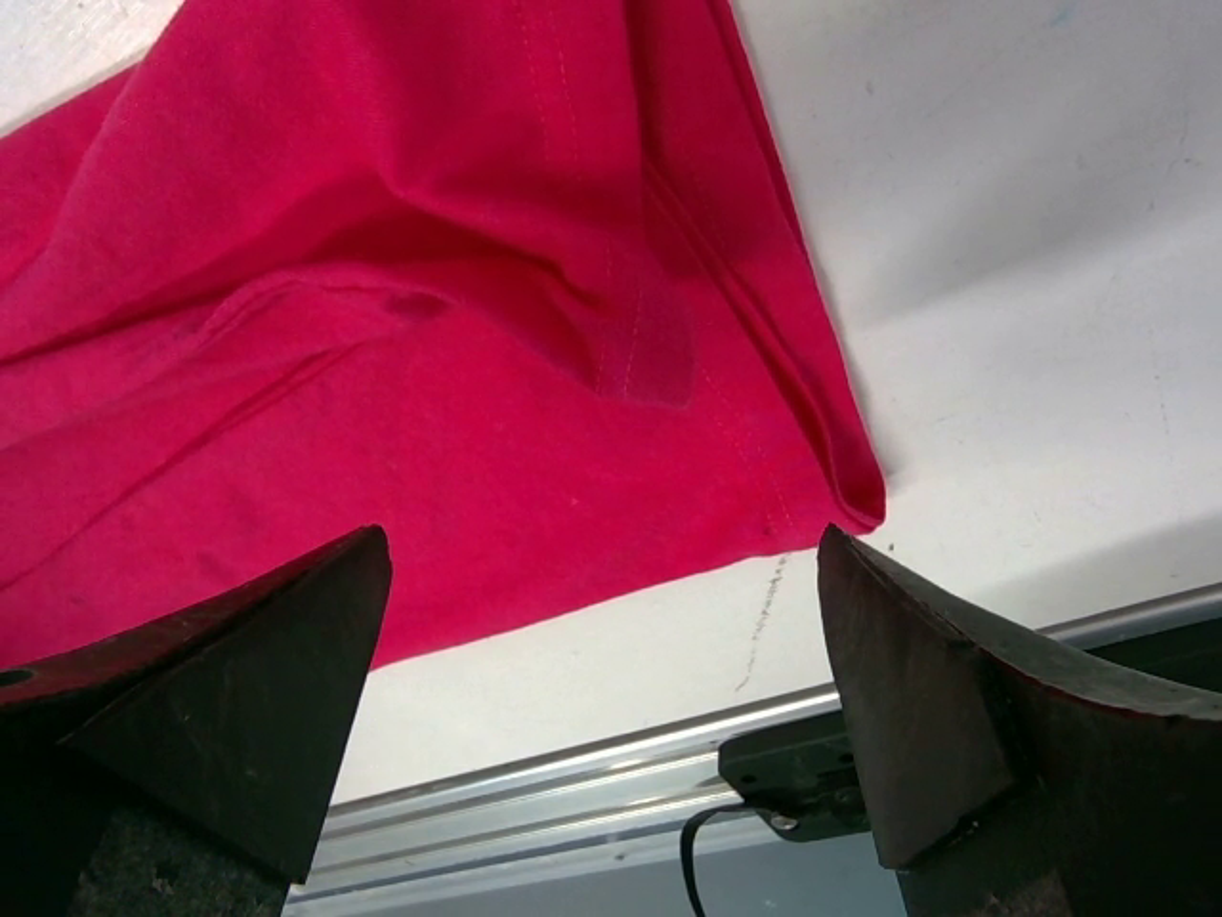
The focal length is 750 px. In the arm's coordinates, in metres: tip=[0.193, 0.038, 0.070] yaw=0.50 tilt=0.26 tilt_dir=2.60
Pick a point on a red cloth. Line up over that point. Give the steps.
Red cloth: at (443, 272)
Going straight down, the gripper lands at: (632, 410)
Gap right in the image ≈ -0.044 m
Gap up in the image ≈ 0.033 m
Image right, in the arm's axes = (cos(yaw), sin(yaw)) = (cos(0.50), sin(0.50)) = (0.878, 0.479)
Image up, in the arm's axes = (-sin(yaw), cos(yaw)) = (-0.479, 0.878)
Move = gap right × image right + gap up × image up = -0.044 × (0.878, 0.479) + 0.033 × (-0.479, 0.878) = (-0.054, 0.008) m
New position = tip + move = (0.193, 0.038) + (-0.054, 0.008) = (0.139, 0.046) m
Length of the move = √((-0.054)² + 0.008²) = 0.055 m
Lined up already (within 0.02 m)? 0.055 ≥ 0.02, so no
